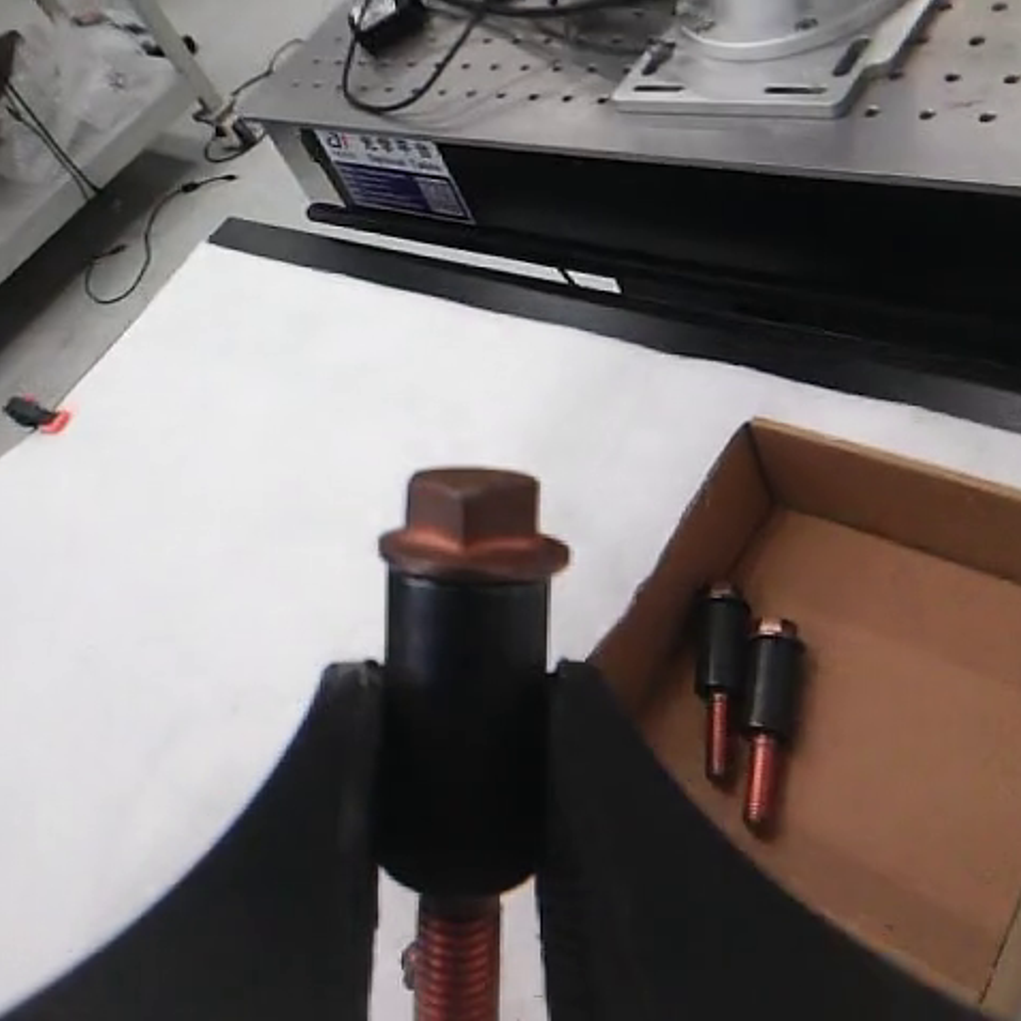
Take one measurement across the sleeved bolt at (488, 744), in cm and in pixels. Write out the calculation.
Physical size ≈ 1.7 cm
Edge pixels: (384, 743), (546, 746)
Size in pixels = √((546 − 384)² + (746 − 743)²) = 162 px
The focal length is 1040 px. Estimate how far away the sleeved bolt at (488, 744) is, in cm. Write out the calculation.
Distance from the camera = focal length × physical size / size in pixels = 1040 × 1.7 / 162 = 10.9 cm
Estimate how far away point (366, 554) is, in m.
0.502
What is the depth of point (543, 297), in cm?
56.4
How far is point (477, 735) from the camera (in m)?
0.107
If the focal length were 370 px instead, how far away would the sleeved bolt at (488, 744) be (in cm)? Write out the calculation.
Distance from the camera = focal length × physical size / size in pixels = 370 × 1.7 / 162 = 3.9 cm
